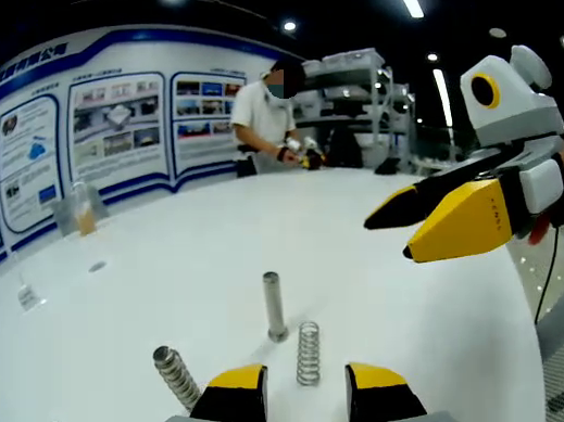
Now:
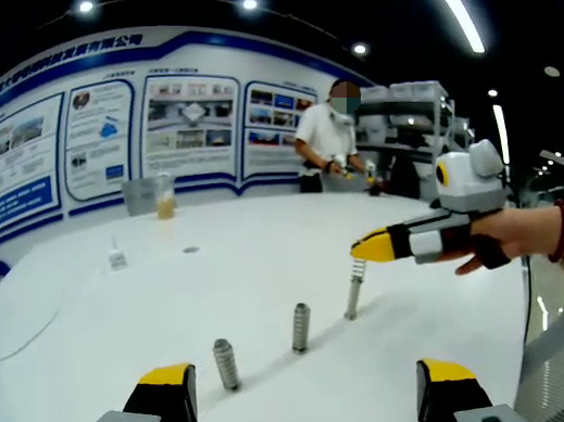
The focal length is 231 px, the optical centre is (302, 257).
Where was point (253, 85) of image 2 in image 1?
[179, 76]
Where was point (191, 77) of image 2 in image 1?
[115, 78]
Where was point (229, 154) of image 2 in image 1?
[159, 152]
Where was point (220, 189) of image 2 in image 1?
[154, 191]
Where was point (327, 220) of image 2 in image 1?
[258, 201]
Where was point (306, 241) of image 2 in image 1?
[229, 230]
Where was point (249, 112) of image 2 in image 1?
[176, 105]
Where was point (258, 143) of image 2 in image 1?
[188, 136]
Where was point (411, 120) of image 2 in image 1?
[346, 92]
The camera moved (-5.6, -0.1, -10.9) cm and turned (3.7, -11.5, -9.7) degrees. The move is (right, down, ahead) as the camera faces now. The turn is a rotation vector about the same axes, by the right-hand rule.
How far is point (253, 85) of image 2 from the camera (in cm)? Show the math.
In image 1: (179, 76)
Lens distortion: too large to triangulate
Estimated depth ≈ 187.0 cm
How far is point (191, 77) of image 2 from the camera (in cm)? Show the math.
In image 1: (115, 78)
Lens distortion: too large to triangulate
Estimated depth ≈ 146.1 cm
